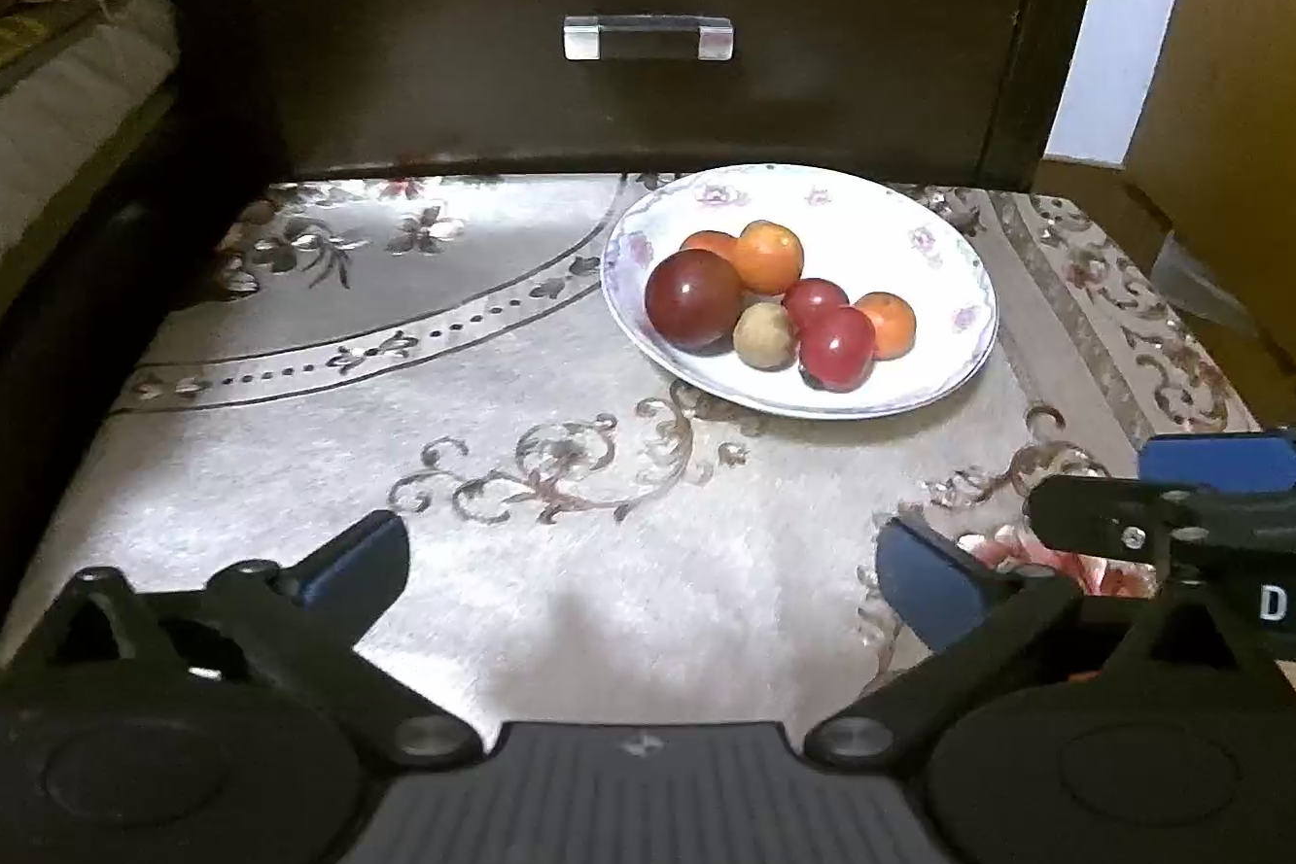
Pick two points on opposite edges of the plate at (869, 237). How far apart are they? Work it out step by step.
Actual size ≈ 17.7 cm
Opposite edges: (602, 261), (997, 322)
Size in the image = √((997 − 602)² + (322 − 261)²) = 400 px
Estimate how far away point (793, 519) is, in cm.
25.8
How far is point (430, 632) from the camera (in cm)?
21.9
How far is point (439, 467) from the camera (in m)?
0.27
